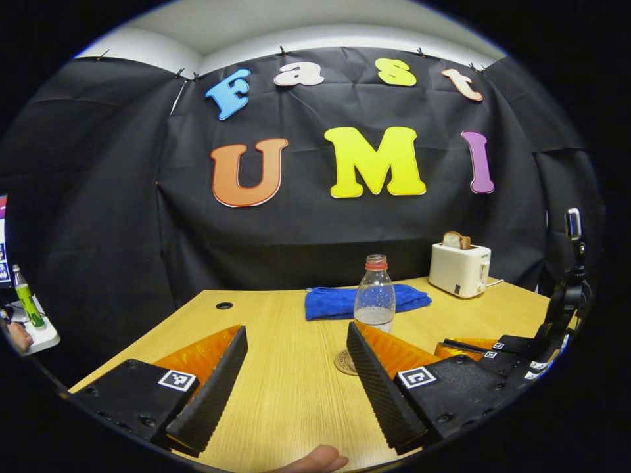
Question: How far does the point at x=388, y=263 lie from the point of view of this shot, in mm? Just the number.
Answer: 654

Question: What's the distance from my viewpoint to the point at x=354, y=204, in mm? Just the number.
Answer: 633

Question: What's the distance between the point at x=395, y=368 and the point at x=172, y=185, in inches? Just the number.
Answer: 33.0

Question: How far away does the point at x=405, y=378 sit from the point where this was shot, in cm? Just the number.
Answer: 6.4

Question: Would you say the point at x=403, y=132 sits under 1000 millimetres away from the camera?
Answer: Yep.

